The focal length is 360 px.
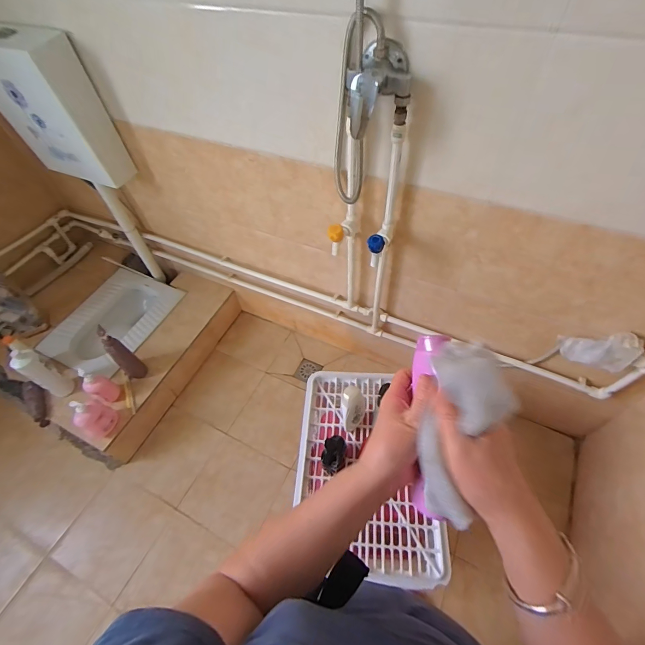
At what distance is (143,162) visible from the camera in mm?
1319

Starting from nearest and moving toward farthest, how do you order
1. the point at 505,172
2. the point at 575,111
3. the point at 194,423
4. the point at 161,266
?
the point at 575,111, the point at 505,172, the point at 194,423, the point at 161,266

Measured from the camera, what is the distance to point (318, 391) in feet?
3.335

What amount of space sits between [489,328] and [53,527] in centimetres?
175.2

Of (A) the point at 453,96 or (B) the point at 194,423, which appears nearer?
(A) the point at 453,96

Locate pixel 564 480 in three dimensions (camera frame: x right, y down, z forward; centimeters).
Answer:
(93.5, 61.0, 137.4)

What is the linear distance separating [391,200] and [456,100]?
244 mm

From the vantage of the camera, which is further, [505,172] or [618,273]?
[618,273]

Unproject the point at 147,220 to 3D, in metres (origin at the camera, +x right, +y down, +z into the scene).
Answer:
(-0.756, -0.441, 1.543)

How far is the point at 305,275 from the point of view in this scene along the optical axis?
1.354 metres

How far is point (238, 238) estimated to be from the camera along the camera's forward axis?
4.672 ft

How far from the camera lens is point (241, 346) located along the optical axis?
5.795 ft

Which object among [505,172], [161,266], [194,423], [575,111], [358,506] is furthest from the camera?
[161,266]

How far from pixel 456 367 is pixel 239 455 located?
4.483 ft

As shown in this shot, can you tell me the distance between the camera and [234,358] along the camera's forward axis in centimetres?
172.8

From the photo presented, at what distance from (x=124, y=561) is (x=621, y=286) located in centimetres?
175.5

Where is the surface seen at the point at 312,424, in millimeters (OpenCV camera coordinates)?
(-25, 270, 944)

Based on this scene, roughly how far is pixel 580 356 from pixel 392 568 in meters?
0.739

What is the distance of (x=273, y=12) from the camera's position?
0.723 metres

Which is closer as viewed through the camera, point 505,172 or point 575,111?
point 575,111

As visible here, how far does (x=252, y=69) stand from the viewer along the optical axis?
826mm

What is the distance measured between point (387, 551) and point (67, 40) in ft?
5.091

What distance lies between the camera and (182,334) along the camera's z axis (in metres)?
1.683
